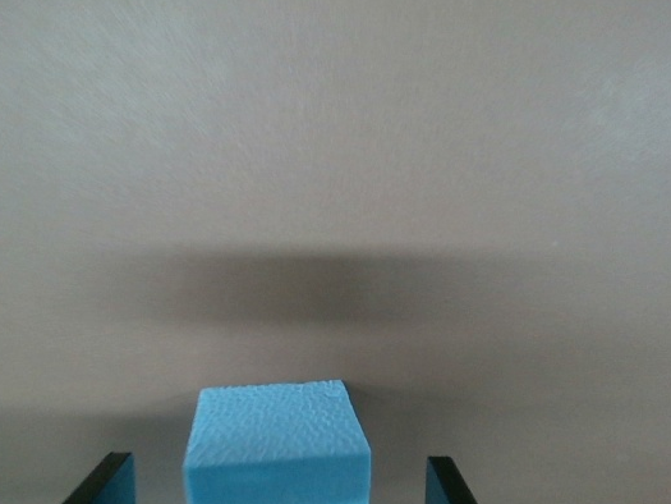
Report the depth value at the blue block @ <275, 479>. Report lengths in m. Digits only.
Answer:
0.151
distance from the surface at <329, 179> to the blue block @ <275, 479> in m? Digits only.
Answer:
0.112
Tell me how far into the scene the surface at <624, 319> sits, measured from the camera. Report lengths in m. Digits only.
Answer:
0.234
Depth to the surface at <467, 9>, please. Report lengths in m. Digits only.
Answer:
0.196
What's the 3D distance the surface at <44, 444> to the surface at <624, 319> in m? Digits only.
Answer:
0.264
